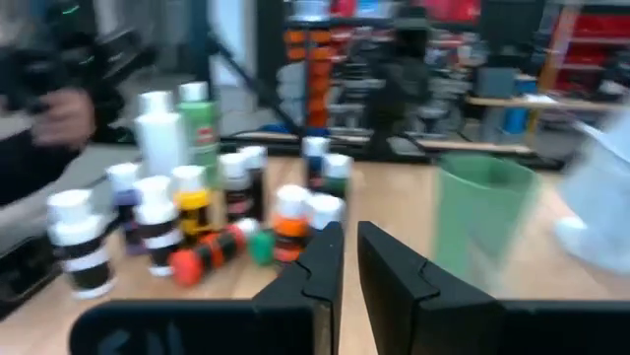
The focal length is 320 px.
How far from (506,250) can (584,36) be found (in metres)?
4.12

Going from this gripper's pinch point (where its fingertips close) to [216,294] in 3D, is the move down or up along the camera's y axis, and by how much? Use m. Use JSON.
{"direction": "down", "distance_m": 0.092}

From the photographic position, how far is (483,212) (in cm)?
26.2

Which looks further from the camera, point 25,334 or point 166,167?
point 166,167

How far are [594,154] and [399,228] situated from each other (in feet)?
0.75

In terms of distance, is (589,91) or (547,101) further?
(589,91)

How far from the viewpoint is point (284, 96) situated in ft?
8.84

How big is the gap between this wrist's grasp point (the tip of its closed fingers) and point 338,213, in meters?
0.16

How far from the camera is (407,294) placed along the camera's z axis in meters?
0.06

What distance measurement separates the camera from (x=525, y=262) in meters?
0.36

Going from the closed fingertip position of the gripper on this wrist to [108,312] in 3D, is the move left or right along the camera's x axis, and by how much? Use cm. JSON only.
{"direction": "left", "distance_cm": 3.3}

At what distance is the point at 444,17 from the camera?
1.85m

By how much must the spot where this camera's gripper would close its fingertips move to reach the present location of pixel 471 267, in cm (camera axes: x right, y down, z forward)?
(13.2, 6.3, 18.2)

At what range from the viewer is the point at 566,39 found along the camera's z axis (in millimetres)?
3217

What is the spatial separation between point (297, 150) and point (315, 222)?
0.41 meters

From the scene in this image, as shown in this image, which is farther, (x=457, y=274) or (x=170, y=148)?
(x=170, y=148)

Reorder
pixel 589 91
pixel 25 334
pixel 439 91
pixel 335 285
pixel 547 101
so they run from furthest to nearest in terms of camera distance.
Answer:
pixel 589 91 > pixel 547 101 > pixel 439 91 > pixel 25 334 > pixel 335 285

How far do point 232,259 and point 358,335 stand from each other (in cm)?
16.0

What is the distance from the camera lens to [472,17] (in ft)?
6.02

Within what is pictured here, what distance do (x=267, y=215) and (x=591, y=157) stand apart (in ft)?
1.28

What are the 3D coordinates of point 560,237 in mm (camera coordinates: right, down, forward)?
(306, 72, 395)

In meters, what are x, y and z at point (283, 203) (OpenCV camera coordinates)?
(-0.029, 0.022, 0.284)

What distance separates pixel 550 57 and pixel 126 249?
410.3cm

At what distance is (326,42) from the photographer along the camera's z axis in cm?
235.4

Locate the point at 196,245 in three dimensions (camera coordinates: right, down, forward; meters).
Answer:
(-0.122, 0.066, 0.320)

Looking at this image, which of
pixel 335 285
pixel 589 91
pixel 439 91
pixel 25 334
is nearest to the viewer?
pixel 335 285

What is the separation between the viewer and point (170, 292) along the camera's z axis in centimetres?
30.5
